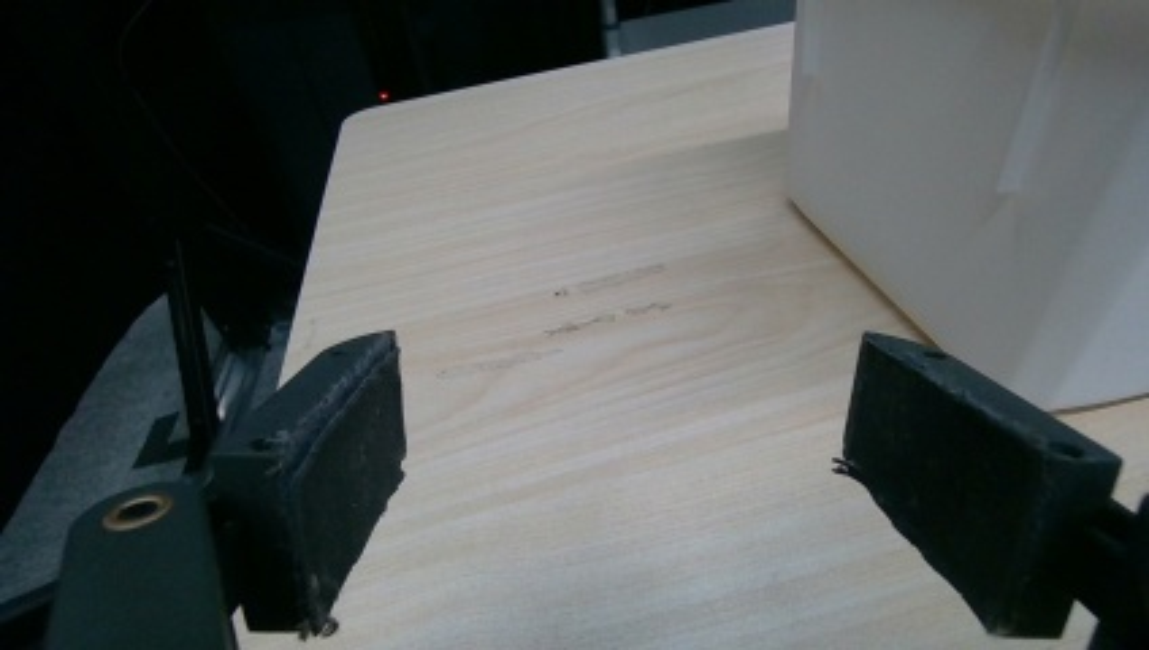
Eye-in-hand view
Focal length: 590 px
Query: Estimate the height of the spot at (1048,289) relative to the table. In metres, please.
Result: 0.047 m
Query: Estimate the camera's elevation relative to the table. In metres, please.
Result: 0.170 m
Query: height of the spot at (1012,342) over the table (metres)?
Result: 0.025 m
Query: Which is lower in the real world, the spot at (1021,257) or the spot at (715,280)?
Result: the spot at (715,280)
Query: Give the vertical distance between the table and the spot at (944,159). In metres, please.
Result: 0.066 m
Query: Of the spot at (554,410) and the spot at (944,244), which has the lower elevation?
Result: the spot at (554,410)
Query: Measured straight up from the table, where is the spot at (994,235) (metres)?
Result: 0.052 m
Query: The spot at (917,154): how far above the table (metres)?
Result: 0.062 m
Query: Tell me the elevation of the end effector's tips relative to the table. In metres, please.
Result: 0.088 m
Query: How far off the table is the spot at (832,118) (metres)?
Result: 0.054 m
